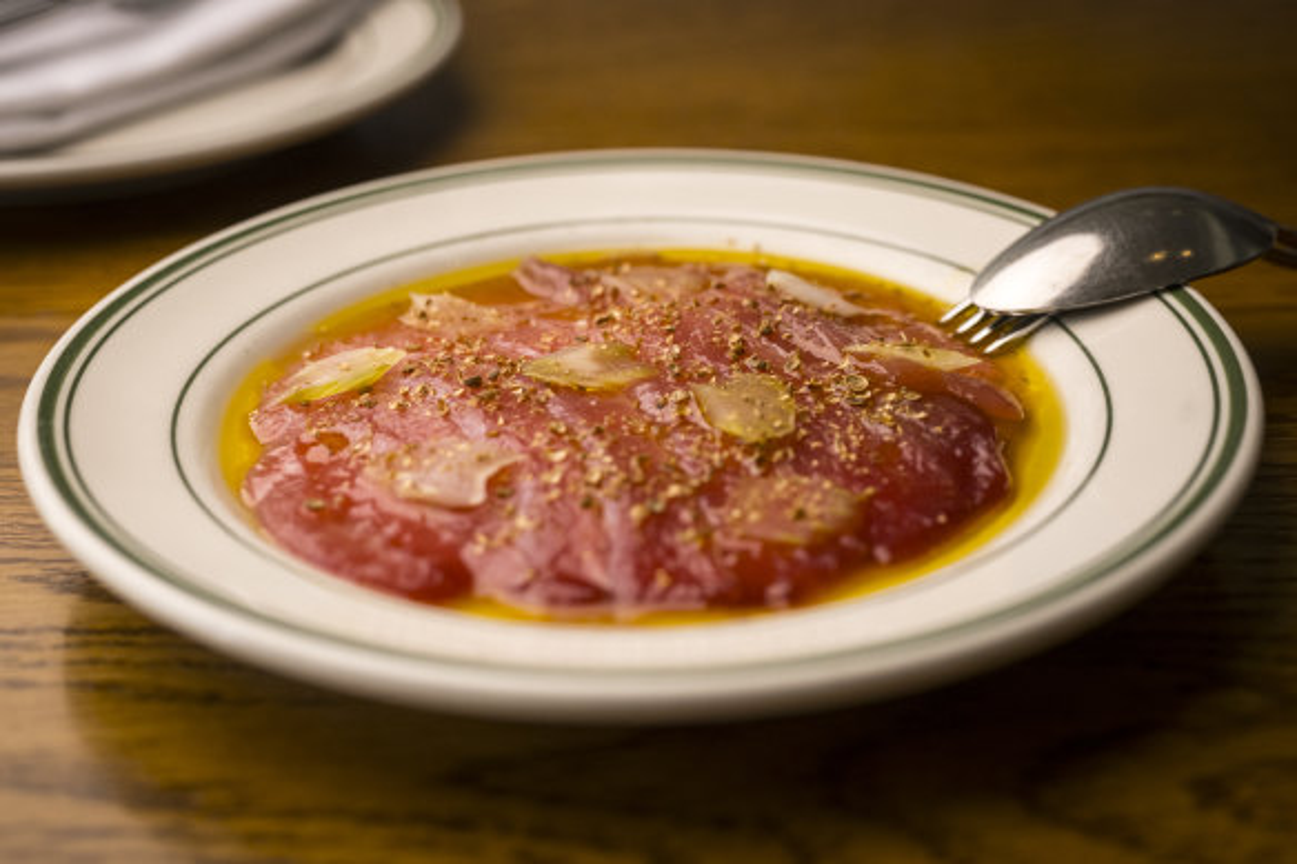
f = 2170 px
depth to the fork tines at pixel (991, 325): 469 millimeters.
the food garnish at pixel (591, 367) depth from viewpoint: 434 millimeters.
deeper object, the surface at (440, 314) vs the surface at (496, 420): The surface at (440, 314).
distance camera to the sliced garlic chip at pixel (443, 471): 398 millimeters.
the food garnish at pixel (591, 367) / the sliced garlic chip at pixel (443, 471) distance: 49 millimeters.
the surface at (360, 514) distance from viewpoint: 395 millimeters.
